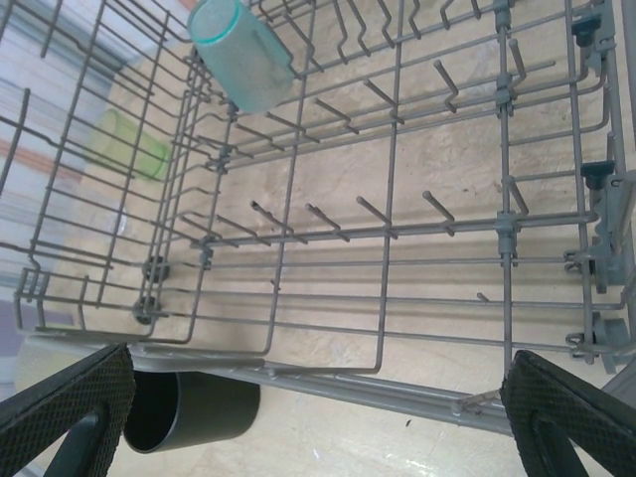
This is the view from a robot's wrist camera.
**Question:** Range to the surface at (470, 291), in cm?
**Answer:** 30.1

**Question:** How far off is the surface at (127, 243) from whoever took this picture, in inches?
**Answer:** 23.3

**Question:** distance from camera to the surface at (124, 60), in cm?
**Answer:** 82.2

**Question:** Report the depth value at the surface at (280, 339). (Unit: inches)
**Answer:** 15.2

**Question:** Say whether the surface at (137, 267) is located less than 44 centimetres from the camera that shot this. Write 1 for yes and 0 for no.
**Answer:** 0

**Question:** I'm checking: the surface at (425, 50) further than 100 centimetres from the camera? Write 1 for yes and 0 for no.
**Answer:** 0

